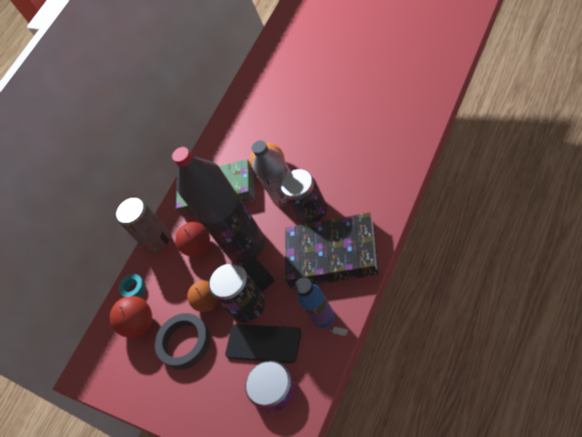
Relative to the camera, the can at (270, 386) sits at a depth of 1.24 m.
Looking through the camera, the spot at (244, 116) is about 1.67 m away.
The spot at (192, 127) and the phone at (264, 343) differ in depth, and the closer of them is the phone at (264, 343).
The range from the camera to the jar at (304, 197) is 1.37 m.
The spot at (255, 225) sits 1.41 m from the camera.
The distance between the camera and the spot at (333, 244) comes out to 1.36 m.
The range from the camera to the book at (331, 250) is 1.35 m.
